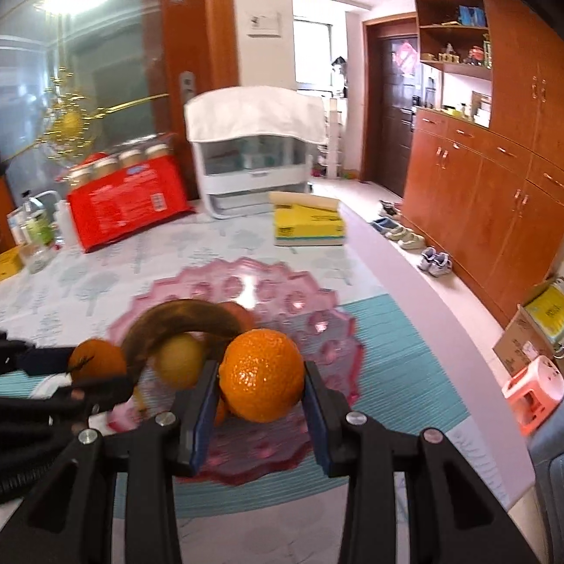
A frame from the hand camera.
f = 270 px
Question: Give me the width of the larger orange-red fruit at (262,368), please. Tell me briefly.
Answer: The larger orange-red fruit at (262,368) is roughly 0.035 m across.

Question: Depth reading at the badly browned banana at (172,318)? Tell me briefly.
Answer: The distance between the lens and the badly browned banana at (172,318) is 0.238 m.

